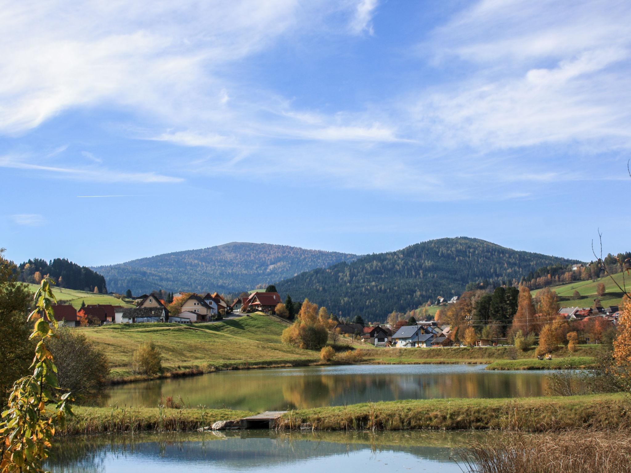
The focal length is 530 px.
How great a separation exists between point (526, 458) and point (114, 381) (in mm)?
47027

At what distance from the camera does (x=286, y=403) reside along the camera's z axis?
112 ft

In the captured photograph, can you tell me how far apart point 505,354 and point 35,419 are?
267 ft

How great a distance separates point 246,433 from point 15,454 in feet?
68.4

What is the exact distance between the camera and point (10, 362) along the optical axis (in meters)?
19.0

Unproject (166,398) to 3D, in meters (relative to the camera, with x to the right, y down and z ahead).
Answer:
(-9.81, 10.64, 34.81)

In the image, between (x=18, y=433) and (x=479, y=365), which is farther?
(x=479, y=365)

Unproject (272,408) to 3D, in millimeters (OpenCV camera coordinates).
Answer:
(-2632, 10519, 32375)

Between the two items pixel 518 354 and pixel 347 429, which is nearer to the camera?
pixel 347 429

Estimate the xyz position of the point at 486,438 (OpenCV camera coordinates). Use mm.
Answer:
(5681, 6748, 17609)

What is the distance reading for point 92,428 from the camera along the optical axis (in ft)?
81.2

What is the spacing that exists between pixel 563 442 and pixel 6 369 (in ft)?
58.3

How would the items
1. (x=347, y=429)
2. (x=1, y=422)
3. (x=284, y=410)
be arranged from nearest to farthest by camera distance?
(x=1, y=422) < (x=347, y=429) < (x=284, y=410)

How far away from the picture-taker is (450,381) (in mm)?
46250

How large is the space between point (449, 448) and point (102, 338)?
198 feet

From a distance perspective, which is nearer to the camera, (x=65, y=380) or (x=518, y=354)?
(x=65, y=380)

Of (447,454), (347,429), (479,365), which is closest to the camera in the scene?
(447,454)

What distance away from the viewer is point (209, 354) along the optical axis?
75.2 meters

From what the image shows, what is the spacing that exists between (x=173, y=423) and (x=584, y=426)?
17916mm

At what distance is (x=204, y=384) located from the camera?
1937 inches

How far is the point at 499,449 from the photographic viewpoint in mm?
12062

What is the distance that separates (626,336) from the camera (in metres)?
25.7

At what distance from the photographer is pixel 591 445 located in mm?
11172
